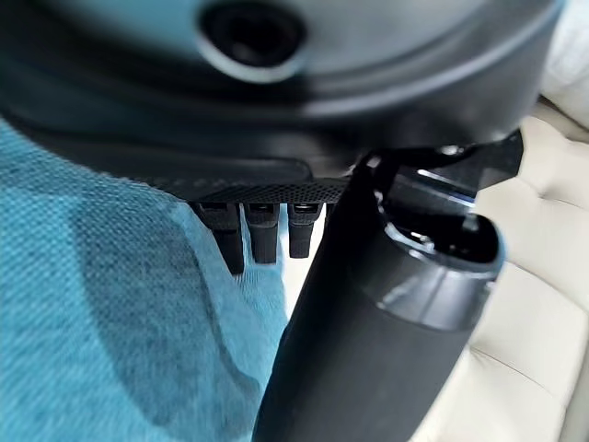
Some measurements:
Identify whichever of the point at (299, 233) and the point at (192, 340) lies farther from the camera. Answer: The point at (299, 233).
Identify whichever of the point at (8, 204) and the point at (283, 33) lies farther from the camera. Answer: The point at (8, 204).
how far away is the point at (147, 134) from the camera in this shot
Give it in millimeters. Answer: Maybe 51mm.
